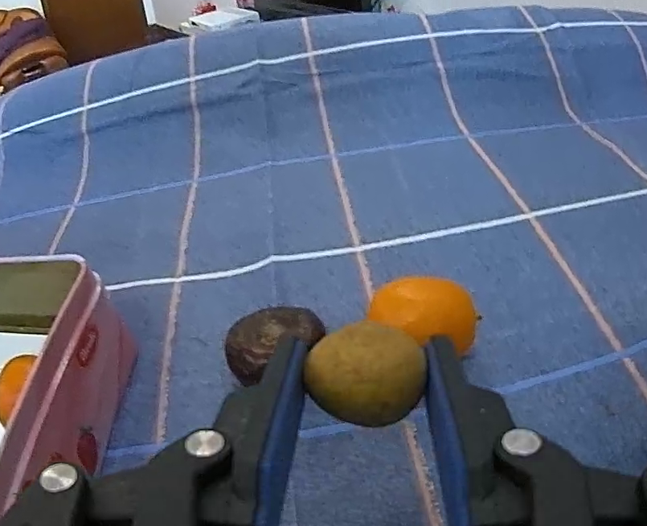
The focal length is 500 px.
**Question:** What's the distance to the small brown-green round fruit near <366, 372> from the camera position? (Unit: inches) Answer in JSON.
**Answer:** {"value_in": 4.2}

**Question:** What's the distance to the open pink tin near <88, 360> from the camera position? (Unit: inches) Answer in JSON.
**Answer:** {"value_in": 6.4}

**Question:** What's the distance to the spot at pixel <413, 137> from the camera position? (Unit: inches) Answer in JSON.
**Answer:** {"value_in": 12.1}

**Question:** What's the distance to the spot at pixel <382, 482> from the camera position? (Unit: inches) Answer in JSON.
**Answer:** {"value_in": 5.7}

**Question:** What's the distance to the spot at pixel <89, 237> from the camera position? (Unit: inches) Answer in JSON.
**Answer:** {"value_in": 10.6}

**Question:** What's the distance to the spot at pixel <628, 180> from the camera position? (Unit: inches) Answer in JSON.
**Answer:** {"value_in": 9.6}

